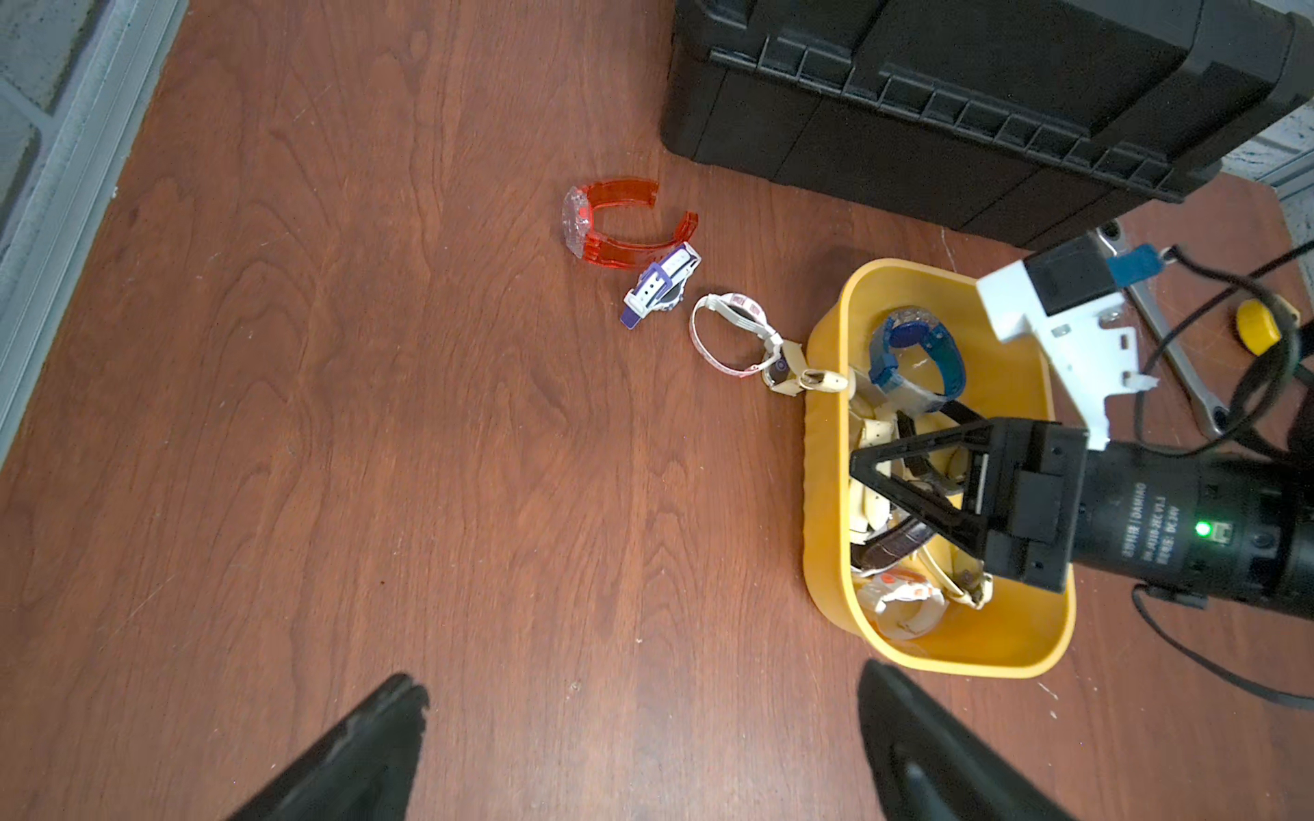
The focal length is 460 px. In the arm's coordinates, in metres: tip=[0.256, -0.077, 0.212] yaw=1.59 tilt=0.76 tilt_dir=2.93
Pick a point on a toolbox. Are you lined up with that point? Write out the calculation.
Toolbox: pixel (960, 93)
Going straight down, the gripper lands at: (577, 594)
Error right in the picture ≈ 0.228 m
Error up in the picture ≈ 0.294 m
Picture right, in the arm's axes = (cos(yaw), sin(yaw)) = (cos(1.59), sin(1.59)) = (-0.019, 1.000)
Picture up, in the arm's axes = (-sin(yaw), cos(yaw)) = (-1.000, -0.019)
Move = error right × picture right + error up × picture up = 0.228 × (-0.019, 1.000) + 0.294 × (-1.000, -0.019) = (-0.298, 0.222) m
New position = tip + move = (0.256, -0.077) + (-0.298, 0.222) = (-0.042, 0.145) m
Distance to move = √((-0.298)² + 0.222²) = 0.372 m
Lined up (within 0.02 m)? 0.372 ≥ 0.02, so no
